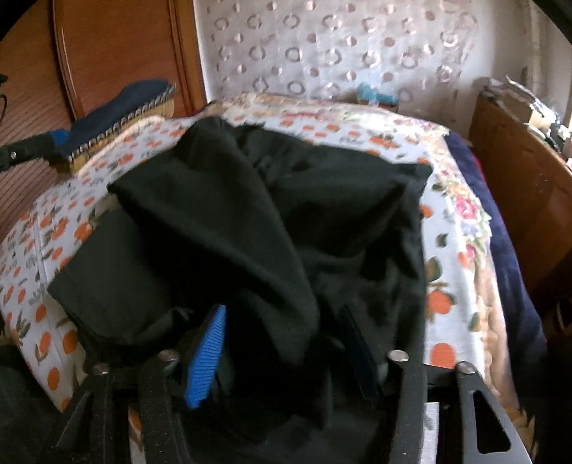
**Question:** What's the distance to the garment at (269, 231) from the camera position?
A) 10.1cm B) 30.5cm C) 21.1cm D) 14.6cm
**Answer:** D

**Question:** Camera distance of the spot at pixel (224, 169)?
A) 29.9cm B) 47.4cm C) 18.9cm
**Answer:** C

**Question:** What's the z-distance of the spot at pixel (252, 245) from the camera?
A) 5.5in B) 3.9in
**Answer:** A

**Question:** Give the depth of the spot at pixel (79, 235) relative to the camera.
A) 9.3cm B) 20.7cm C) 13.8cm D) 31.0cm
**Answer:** B

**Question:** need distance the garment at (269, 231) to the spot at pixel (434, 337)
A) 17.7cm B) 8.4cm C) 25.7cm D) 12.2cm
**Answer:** D

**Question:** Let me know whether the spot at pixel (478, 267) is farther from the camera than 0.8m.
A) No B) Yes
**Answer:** A

